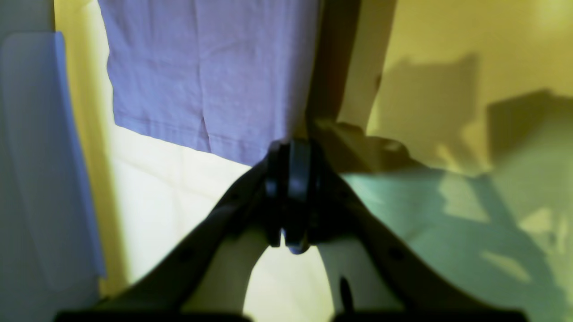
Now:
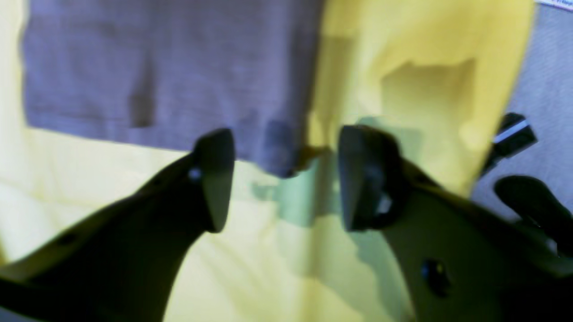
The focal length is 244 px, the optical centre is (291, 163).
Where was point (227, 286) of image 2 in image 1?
[323, 294]
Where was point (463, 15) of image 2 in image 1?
out of view
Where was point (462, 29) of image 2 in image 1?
out of view
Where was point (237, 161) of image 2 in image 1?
hidden
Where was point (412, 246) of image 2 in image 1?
on the gripper
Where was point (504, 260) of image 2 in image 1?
on the gripper
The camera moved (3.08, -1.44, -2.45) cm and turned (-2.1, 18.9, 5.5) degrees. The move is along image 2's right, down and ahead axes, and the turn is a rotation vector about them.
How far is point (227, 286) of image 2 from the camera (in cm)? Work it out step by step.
Match in image 1: (323, 294)
Lens distortion: small
With the camera's turn undone = (323, 294) rotated by (2.1, -18.9, -5.5) degrees = (254, 283)
Parallax in x = 254 − 227 = 27 px
Pixels from centre = 254 − 291 = -37 px
Depth = (focal length × move right − pixels from centre × move ahead) ÷ parallax = (244 × 3.08 − (-37) × (-2.45)) ÷ 27 = (751.52 − 90.65) ÷ 27 = 660.87 ÷ 27 = 24.5 cm
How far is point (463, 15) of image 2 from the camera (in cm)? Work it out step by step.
Match in image 1: out of view, so can't triangulate
Estimated depth ≈ 12.5 cm
